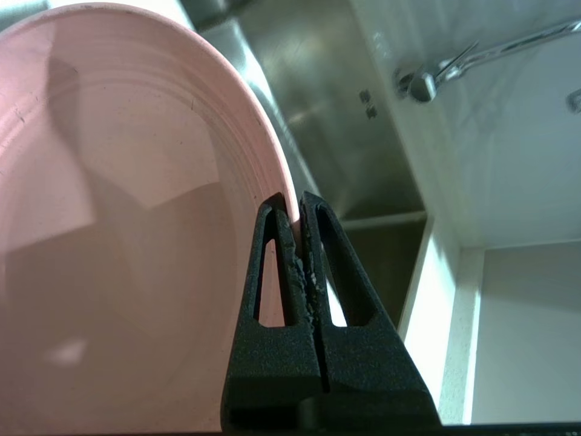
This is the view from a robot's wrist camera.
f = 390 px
Prompt: Where in the image can you see a chrome faucet?
Response: (528, 41)

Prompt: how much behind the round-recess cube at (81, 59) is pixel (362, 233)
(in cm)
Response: I can't see the round-recess cube here.

Prompt: Depth estimate for pixel (538, 254), please. (in cm)
Response: That's 80.2 centimeters.

